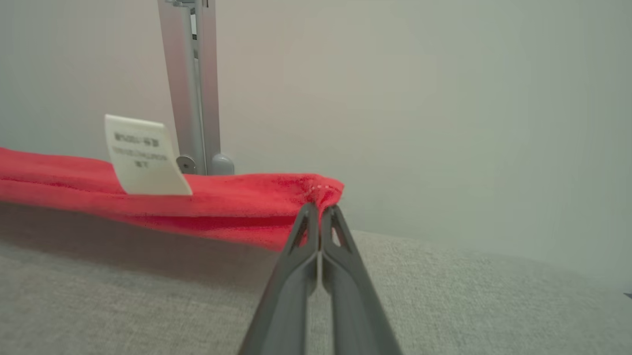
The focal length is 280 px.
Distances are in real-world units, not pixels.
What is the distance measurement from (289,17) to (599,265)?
742 millimetres

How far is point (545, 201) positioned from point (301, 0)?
1.669ft

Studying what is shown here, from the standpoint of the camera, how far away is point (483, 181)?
0.48 m

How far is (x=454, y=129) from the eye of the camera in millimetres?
440

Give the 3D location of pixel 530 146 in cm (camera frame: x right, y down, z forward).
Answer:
(33.2, -4.9, 44.3)

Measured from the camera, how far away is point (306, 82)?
0.42 meters

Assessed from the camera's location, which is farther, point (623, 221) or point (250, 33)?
point (623, 221)

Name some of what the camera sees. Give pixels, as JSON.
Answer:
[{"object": "red hem", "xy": [315, 191]}, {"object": "white label", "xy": [143, 153]}]

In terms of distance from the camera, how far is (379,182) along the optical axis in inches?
19.59

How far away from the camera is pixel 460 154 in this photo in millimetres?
460

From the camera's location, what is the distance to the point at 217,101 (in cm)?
44.6

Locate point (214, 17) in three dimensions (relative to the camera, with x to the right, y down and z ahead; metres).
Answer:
(-0.138, -0.217, 0.386)

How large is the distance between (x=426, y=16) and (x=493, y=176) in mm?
276

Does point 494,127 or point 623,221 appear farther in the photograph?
point 623,221

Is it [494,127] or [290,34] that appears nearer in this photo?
[290,34]

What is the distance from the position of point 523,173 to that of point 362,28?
1.144 ft

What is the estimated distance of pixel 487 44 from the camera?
37.9 cm

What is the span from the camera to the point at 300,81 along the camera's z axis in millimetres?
421
